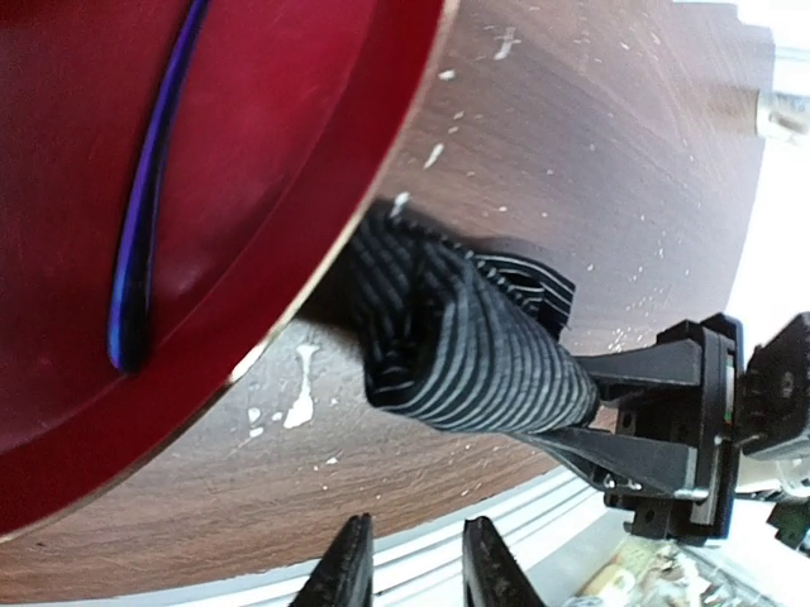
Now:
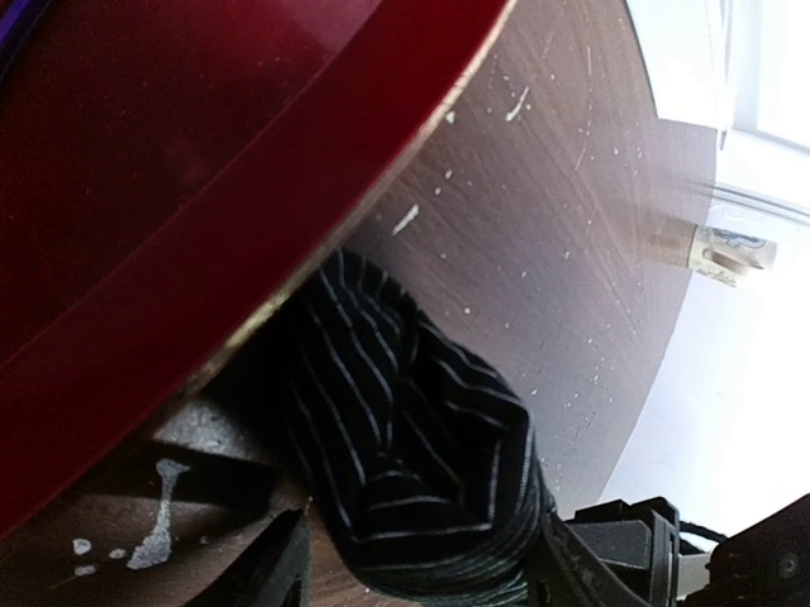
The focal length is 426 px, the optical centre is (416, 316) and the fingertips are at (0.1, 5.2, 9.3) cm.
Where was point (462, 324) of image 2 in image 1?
[501, 219]
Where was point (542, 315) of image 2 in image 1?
[579, 201]
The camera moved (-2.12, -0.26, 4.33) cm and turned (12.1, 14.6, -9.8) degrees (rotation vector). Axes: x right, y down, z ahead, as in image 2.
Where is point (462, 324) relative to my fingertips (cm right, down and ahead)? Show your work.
Same point in image 1: (501, 219)
Lens distortion: small
Corrected for the turn = (501, 219) rotated by (-12.1, -14.6, 9.8) degrees = (398, 318)
Parallax in x = 398 - 462 = -64 px
Pixels from centre = 398 - 416 = -18 px
Depth = (focal length × move right - pixels from centre × move ahead) / parallax = (426 × (-2.12) - (-18) × 4.33) / (-64) = (-903.12 - (-77.94)) / (-64) = -825.18 / (-64) = 12.9 cm
Right of the camera = (x - centre x) × depth / focal length = (462 - 416) × 12.9 / 426 = 1.4 cm
Down from the camera = (y - centre y) × depth / focal length = (324 - 316) × 12.9 / 426 = 0.2 cm
From the fingertips = (right, down, depth) - fingertips = (1.4, 0.2, 12.9) - (0.1, 5.2, 9.3) = (1.3, -5.0, 3.6) cm
Between the fingers? no
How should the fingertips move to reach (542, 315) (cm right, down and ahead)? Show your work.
Same point in image 1: (579, 201)
Lens distortion: too large to triangulate
Depth by eye ≈ 18.1 cm
Right of the camera ≈ 5.5 cm
Down from the camera ≈ 0.0 cm
From the fingertips = (right, down, depth) - fingertips = (5.5, 0.0, 18.1) - (0.1, 5.2, 9.3) = (5.4, -5.2, 8.8) cm
Between the fingers? no
